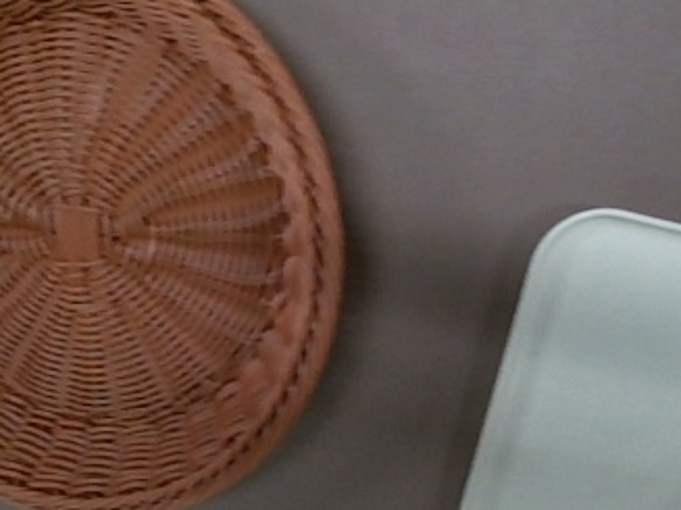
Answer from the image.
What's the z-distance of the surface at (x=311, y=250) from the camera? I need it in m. Depth: 0.363 meters.
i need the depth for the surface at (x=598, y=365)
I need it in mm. That's 401 millimeters.
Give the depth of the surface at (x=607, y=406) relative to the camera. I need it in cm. I'd say 40.3 centimeters.
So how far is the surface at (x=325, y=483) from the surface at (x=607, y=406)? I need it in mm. My estimate is 158 millimeters.
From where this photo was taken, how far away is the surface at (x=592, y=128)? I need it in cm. 38.4 centimeters.
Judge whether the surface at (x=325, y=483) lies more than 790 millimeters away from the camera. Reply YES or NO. NO
